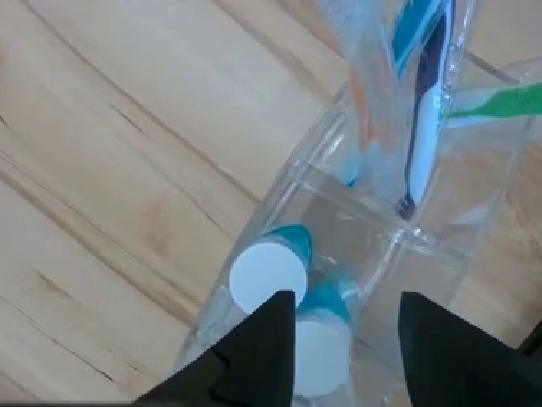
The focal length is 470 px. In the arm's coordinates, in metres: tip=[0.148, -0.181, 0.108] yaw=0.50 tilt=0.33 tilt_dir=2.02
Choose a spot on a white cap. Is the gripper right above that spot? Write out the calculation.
White cap: pixel (272, 275)
Spot straight below the gripper: (321, 261)
Offset right in the image ≈ -0.019 m
Offset up in the image ≈ 0.005 m (as if seen from straight overhead; perspective puts the point's pixel below the landing spot)
Image right, in the arm's axes = (cos(yaw), sin(yaw)) = (cos(0.50), sin(0.50)) = (0.878, 0.479)
Image up, in the arm's axes = (-sin(yaw), cos(yaw)) = (-0.479, 0.878)
Move = offset right · image right + offset up · image up = -0.019 · (0.878, 0.479) + 0.005 · (-0.479, 0.878) = (-0.019, -0.005) m
Target = tip + move = (0.148, -0.181) + (-0.019, -0.005) = (0.129, -0.186) m
Length of the move = √((-0.019)² + (-0.005)²) = 0.01965 m
Lined up (within 0.02 m)? 0.01965 < 0.02, so yes
